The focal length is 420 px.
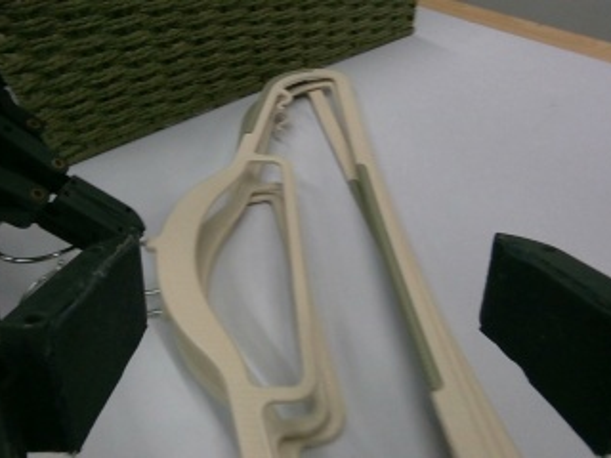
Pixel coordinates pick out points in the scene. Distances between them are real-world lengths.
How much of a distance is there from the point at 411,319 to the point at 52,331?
0.171 m

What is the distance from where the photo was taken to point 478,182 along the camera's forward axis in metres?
0.274

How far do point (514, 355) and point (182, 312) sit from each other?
13.0 cm

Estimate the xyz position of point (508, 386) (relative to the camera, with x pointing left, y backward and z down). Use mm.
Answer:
(-85, -180, 66)

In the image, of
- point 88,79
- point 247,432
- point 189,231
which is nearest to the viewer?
point 247,432

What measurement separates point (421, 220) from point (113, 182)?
21.0cm

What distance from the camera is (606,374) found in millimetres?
71

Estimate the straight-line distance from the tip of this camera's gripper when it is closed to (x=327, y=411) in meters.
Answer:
0.090

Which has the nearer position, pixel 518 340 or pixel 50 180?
pixel 518 340

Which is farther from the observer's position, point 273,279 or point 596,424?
point 273,279

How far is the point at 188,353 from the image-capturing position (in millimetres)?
179

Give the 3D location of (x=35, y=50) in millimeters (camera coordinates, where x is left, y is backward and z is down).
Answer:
(173, -252, -115)

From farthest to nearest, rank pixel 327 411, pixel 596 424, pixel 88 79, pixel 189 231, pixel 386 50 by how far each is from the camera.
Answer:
pixel 386 50 > pixel 88 79 > pixel 189 231 > pixel 327 411 > pixel 596 424

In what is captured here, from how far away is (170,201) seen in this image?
0.882ft

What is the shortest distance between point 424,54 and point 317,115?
0.151 m

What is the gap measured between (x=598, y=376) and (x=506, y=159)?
0.245 metres

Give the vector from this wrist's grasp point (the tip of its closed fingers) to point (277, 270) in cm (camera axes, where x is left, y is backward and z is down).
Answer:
(1.6, -11.4, 1.4)

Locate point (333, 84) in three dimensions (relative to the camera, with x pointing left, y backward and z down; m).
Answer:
(-0.023, -0.363, -0.125)

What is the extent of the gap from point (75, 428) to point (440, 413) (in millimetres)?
148

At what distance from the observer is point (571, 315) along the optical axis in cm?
7.7

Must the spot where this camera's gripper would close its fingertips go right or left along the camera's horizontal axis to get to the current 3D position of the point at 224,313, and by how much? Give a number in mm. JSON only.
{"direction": "left", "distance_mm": 42}

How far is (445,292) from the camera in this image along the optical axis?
0.703ft

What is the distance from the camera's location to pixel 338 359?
190 millimetres

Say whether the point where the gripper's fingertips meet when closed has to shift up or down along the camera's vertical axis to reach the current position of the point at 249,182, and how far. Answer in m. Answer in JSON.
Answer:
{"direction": "up", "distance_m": 0.039}

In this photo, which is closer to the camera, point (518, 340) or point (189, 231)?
point (518, 340)

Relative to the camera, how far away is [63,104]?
0.277 meters

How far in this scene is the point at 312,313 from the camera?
0.675 feet
